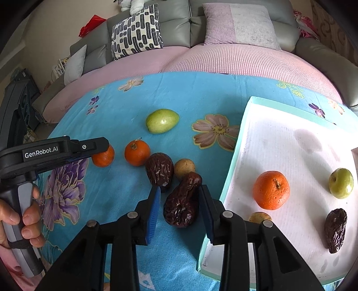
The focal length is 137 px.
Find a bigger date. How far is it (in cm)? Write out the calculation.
Location: (160, 170)
Edges: (153, 153), (168, 188)
Size in the image = √((168 − 153)² + (188 − 153)²) = 38 px
Actual size ≈ 4.2 cm
Depth = focal length × actual size ÷ size in the image = 137 × 4.2 ÷ 38 = 15.1 cm
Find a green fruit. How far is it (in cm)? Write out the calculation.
Location: (162, 120)
Edges: (147, 128), (177, 113)
Size in the image = √((177 − 147)² + (128 − 113)²) = 34 px
Actual size ≈ 5.1 cm
Depth = focal length × actual size ÷ size in the image = 137 × 5.1 ÷ 34 = 20.5 cm
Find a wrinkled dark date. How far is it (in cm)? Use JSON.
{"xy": [182, 201], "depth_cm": 11.6}
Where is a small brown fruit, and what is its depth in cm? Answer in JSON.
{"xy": [259, 217], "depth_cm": 9.6}
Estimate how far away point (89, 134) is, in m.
0.262
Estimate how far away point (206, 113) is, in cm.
21.6
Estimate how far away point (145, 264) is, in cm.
10.7
